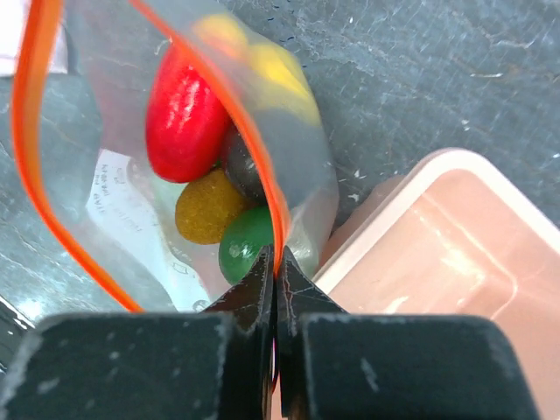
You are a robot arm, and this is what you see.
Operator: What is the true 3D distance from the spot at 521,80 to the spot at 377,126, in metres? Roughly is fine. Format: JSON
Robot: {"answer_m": 0.16}
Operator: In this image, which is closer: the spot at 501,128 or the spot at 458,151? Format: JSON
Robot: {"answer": "spot at 458,151"}
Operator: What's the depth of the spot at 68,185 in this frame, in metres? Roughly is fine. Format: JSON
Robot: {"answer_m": 0.36}
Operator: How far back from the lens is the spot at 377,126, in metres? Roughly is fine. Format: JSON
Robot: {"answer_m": 0.36}
